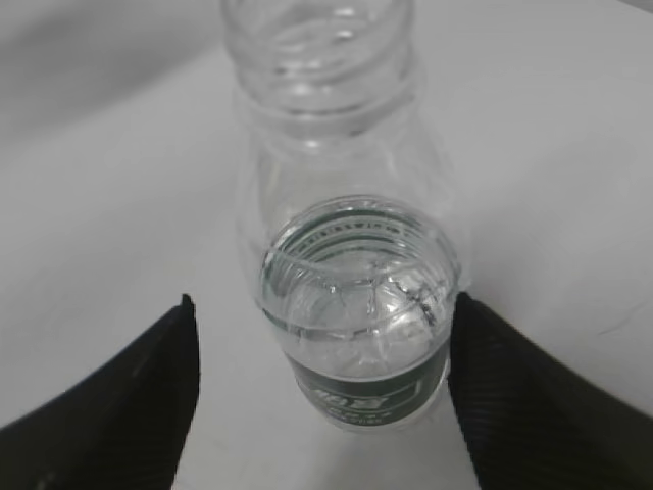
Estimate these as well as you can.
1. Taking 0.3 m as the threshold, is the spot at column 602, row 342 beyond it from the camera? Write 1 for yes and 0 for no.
0
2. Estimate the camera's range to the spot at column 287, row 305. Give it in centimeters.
Approx. 14.2 cm.
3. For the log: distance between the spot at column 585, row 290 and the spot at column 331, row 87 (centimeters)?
Approx. 19.2 cm.
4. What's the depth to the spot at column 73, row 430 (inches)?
Approx. 2.7 in.
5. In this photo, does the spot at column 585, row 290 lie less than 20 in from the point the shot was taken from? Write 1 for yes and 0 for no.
1
